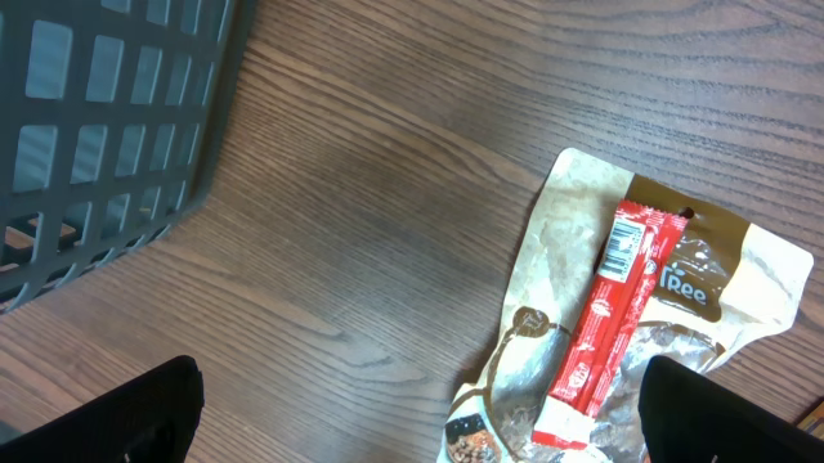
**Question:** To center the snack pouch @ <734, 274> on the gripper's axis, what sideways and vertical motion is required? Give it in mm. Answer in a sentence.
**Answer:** To line the gripper up with the snack pouch @ <734, 274> in its own frame, it should move 181 millimetres right and 51 millimetres down.

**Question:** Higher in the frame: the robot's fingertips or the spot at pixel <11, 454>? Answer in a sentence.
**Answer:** In the frame, the robot's fingertips appear higher than the spot at pixel <11, 454>.

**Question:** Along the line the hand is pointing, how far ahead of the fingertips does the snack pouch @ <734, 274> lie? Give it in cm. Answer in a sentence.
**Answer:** Moving straight along its axis, the tool tip reaches the level of the snack pouch @ <734, 274> after 12.7 centimetres.

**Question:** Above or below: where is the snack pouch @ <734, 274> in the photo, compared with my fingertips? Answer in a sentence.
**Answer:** In the photo, the snack pouch @ <734, 274> is above the fingertips.

